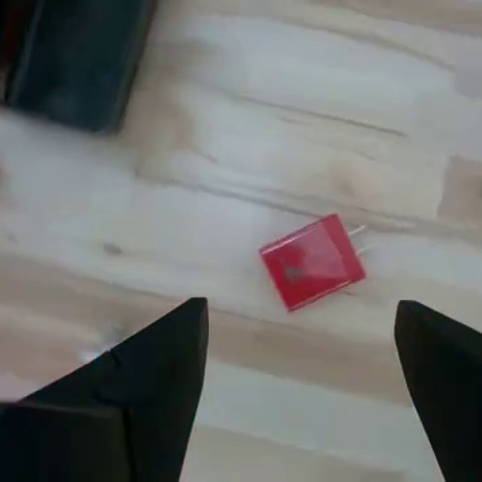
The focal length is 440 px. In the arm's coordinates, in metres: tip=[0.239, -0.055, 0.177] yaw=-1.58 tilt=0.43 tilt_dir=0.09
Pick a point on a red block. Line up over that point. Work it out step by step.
Red block: pixel (312, 261)
Spot straight below the gripper: (293, 291)
Error right in the image ≈ 0.013 m
Error up in the image ≈ 0.019 m
Image right, in the arm's axes = (cos(yaw), sin(yaw)) = (cos(-1.58), sin(-1.58)) = (-0.009, -1.000)
Image up, in the arm's axes = (-sin(yaw), cos(yaw)) = (1.000, -0.009)
Move = error right · image right + error up · image up = 0.013 · (-0.009, -1.000) + 0.019 · (1.000, -0.009) = (0.019, -0.013) m
New position = tip + move = (0.239, -0.055) + (0.019, -0.013) = (0.258, -0.068) m
Distance to move = √(0.019² + (-0.013)²) = 0.023 m
Lined up before the move (within 0.02 m)? 0.023 ≥ 0.02, so no
